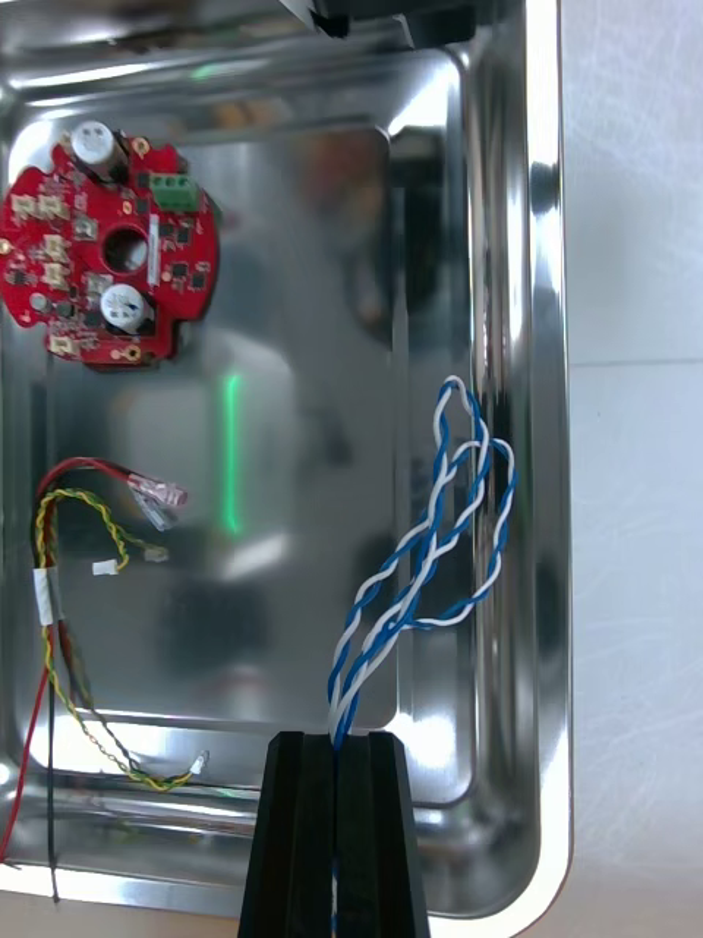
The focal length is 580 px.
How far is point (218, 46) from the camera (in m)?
0.229
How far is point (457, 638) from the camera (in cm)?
21.9
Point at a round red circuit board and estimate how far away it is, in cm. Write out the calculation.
Pixel: (57, 245)
Endpoints: (109, 179), (109, 365)
Size in the image = 365 - 179 = 186 px
Physical size: about 7.4 cm
Depth = focal length * physical size / size in the image = 580 * 7.4 / 186 = 23.1 cm
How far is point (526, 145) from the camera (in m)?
0.188
